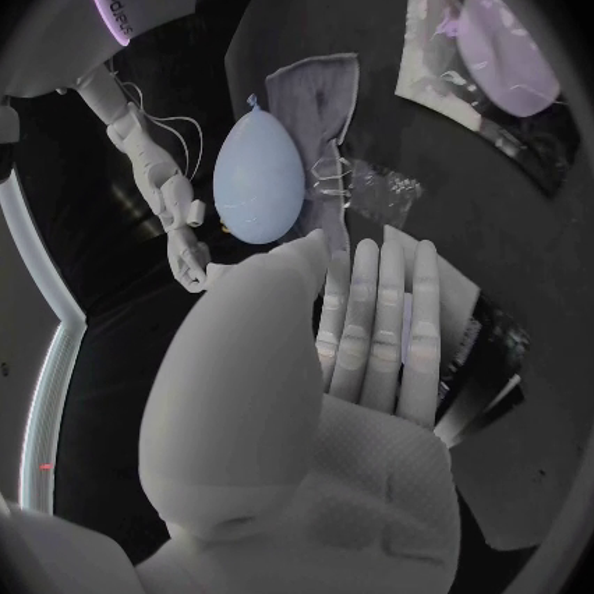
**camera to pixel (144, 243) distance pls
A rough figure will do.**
98 cm

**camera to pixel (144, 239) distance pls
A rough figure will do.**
96 cm

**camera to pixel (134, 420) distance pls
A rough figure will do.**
56 cm

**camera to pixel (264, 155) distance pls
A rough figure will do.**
27 cm

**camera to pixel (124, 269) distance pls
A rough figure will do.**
99 cm

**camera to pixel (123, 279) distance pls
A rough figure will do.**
101 cm

